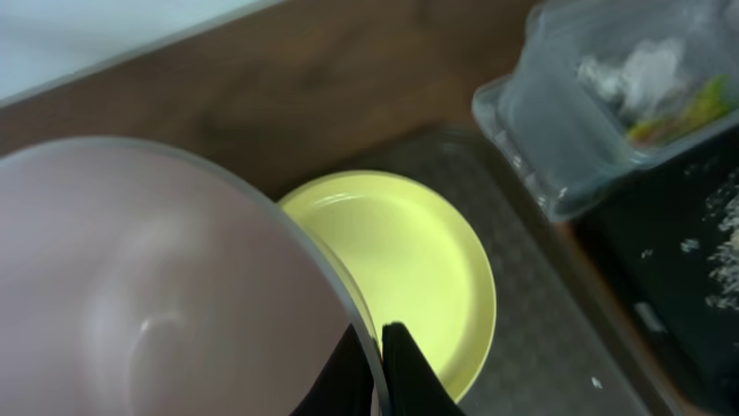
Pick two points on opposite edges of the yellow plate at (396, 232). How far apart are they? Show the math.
Physical span ≈ 17.3 cm
Opposite edges: (344, 172), (482, 363)
Apparent span = sqrt((482 - 344)^2 + (363 - 172)^2) = 236 px
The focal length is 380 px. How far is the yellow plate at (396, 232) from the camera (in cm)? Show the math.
Distance = focal length * physical span / apparent span = 380 * 17.3 / 236 = 27.9 cm
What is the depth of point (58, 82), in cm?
32.9
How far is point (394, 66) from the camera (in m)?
0.36
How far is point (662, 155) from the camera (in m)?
0.24
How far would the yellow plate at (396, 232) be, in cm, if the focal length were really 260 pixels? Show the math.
Distance = focal length * physical span / apparent span = 260 * 17.3 / 236 = 19.1 cm
